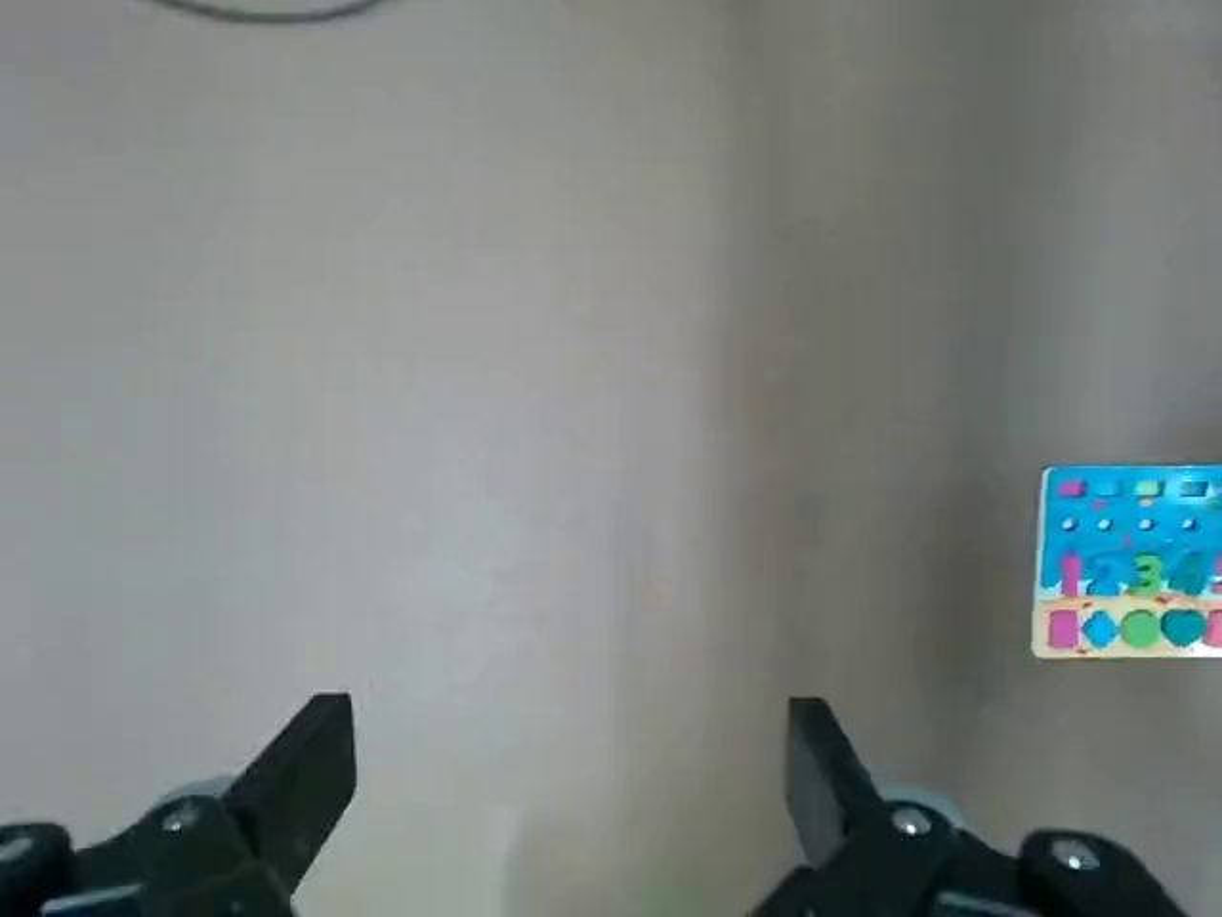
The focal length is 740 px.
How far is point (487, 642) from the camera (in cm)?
67.9
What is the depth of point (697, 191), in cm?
63.3
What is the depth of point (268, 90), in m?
0.624
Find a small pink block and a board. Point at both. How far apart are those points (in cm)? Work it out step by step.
Small pink block: at (1062, 621), depth ≈ 67.1 cm
Board: at (1131, 533), depth ≈ 66.2 cm
Difference in the image plane ≈ 9.9 cm
Depth difference = 67.1 - 66.2 = 0.9 cm
Straight-line distance = √(difference in the image plane² + depth difference²) = √(9.9² + 0.9²) = 9.9 cm
